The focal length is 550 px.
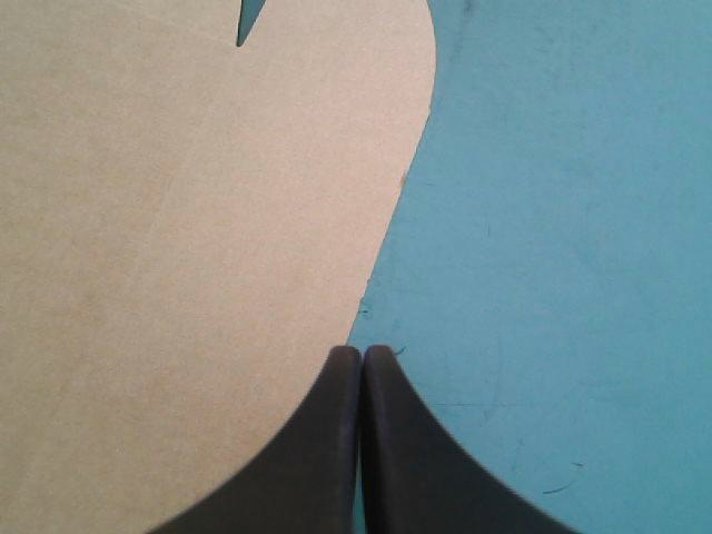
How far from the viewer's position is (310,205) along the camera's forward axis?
0.26 metres

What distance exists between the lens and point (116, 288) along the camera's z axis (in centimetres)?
24.0

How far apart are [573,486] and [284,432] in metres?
0.19

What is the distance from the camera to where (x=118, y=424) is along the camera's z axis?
0.739 ft

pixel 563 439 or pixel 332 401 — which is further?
pixel 563 439

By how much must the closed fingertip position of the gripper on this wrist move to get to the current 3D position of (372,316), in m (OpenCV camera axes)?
(0.006, 0.002, 0.123)

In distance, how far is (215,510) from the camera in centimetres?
6.3

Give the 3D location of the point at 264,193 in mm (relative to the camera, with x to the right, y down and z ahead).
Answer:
(-42, -22, 255)

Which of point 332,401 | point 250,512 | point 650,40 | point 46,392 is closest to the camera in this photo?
point 250,512

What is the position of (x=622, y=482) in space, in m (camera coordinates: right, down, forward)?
(0.112, 0.101, 0.232)

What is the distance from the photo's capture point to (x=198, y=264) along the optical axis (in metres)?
0.24

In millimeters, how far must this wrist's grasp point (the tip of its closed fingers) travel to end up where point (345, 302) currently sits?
123

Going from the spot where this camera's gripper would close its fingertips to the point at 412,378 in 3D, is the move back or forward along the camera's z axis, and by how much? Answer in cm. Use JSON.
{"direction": "forward", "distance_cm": 11.6}

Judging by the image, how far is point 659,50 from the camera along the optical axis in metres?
0.29

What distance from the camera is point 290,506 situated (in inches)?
2.50

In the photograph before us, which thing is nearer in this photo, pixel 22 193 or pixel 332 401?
pixel 332 401

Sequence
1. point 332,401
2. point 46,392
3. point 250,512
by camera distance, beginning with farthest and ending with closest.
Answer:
point 46,392 > point 332,401 > point 250,512

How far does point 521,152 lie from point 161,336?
187 mm

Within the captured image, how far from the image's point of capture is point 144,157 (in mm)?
256

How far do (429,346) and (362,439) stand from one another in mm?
142

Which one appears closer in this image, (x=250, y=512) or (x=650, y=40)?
(x=250, y=512)

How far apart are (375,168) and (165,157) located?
98 mm

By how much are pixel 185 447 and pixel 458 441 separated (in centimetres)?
11.3

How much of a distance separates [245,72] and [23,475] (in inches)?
7.79

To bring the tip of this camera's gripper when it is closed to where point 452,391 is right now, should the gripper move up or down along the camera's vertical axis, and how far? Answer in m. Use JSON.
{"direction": "down", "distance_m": 0.033}

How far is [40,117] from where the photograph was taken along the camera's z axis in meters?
0.26

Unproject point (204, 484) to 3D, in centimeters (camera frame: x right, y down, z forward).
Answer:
(-6.0, 9.7, 22.2)
